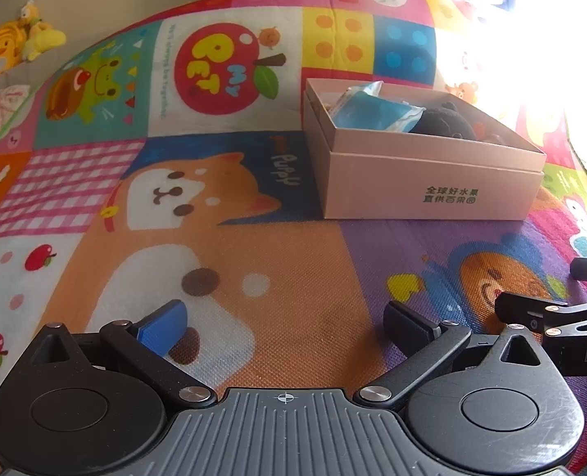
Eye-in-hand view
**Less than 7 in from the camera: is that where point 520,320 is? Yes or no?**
yes

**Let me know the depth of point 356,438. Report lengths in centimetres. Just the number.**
4.9

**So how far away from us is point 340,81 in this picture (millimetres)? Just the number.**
333

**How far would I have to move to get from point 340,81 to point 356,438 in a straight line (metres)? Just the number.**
0.366

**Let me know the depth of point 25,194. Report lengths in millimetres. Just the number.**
257

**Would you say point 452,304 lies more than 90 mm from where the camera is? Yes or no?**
yes

